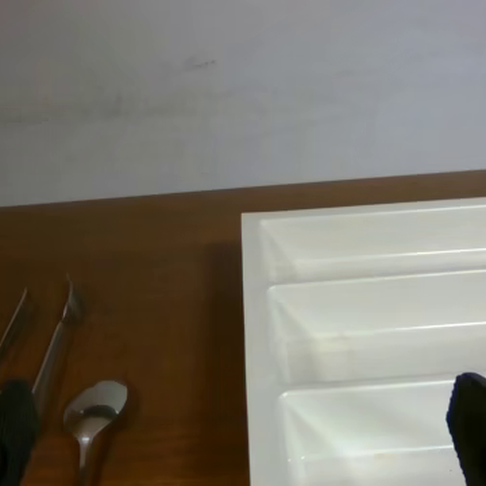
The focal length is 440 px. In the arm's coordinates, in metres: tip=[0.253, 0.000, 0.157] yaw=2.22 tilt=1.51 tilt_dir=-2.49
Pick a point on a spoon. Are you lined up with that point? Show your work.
Spoon: at (96, 407)
Going straight down, the gripper lands: below the image
Offset right in the image: about -0.116 m
Offset up in the image: about 0.141 m
Image right, in the arm's axes = (cos(yaw), sin(yaw)) = (cos(2.22), sin(2.22)) = (-0.605, 0.797)
Image up, in the arm's axes = (-sin(yaw), cos(yaw)) = (-0.797, -0.605)
Move = offset right * image right + offset up * image up = -0.116 * (-0.605, 0.797) + 0.141 * (-0.797, -0.605) = (-0.042, -0.178) m
Goal = tip + move = (0.253, 0.000) + (-0.042, -0.178) = (0.211, -0.178) m
Distance to move = sqrt((-0.042)^2 + (-0.178)^2) = 0.183 m
Lined up (within 0.02 m)? 0.183 >= 0.02, so no
